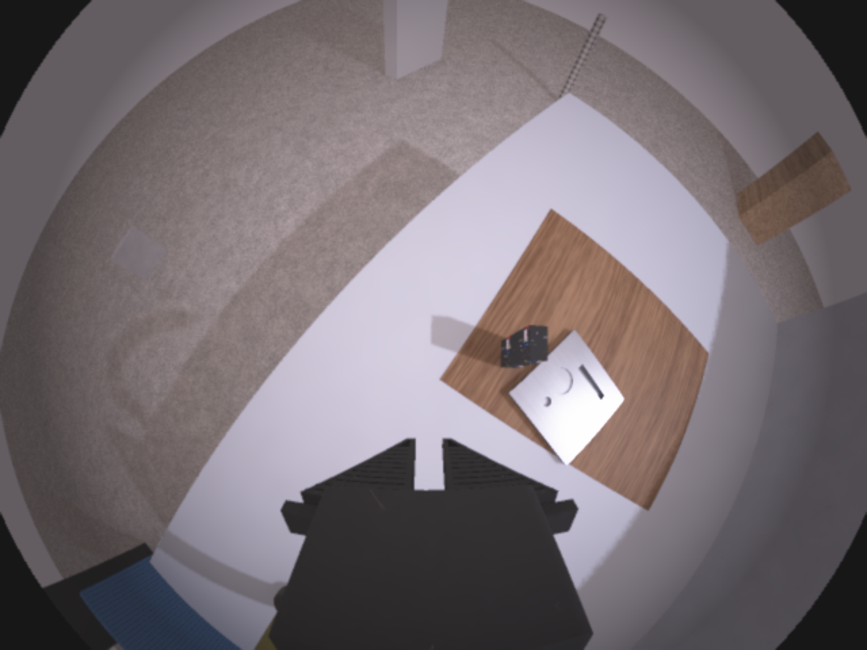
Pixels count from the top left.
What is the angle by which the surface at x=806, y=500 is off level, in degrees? 90
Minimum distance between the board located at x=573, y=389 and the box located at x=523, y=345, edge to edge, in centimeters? 1.6
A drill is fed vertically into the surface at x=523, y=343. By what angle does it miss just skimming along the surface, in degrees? 1
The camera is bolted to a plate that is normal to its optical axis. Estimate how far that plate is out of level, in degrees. 13
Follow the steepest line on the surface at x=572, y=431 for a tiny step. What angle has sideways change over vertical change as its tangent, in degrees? 90
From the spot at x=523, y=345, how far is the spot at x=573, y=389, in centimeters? 13.6
